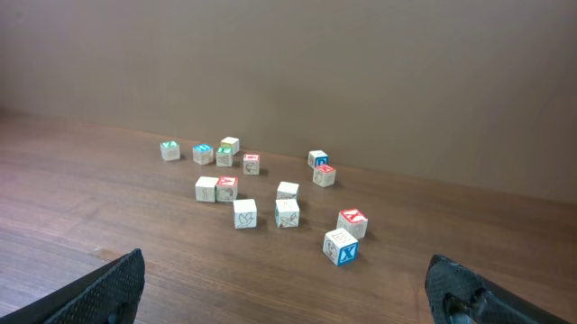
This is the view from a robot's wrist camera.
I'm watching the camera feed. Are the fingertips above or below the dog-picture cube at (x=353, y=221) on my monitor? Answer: The fingertips appear below the dog-picture cube at (x=353, y=221) in the picture.
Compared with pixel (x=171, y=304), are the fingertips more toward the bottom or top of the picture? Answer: The fingertips are nearer the top of the picture than pixel (x=171, y=304).
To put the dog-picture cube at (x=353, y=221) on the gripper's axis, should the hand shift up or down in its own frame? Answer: Move the gripper down.
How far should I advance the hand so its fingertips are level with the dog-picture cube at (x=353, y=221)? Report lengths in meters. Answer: Still 0.252 m.
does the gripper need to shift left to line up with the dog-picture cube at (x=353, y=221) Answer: No.
